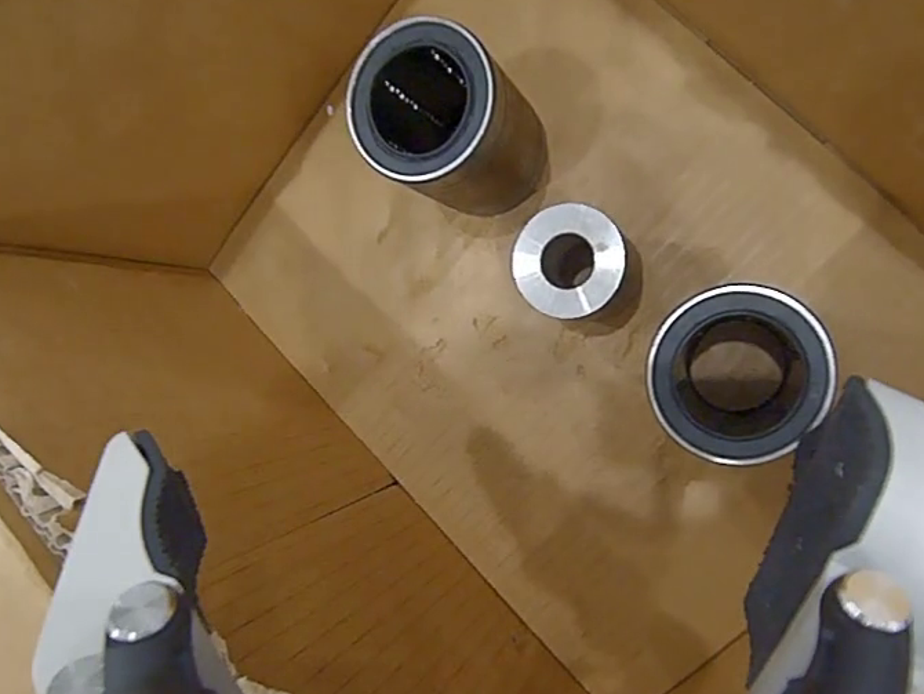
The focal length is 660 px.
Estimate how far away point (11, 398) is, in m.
0.18
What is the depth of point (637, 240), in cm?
25.5
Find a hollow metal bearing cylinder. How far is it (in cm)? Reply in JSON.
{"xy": [432, 111], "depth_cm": 23.1}
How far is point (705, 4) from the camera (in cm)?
21.4
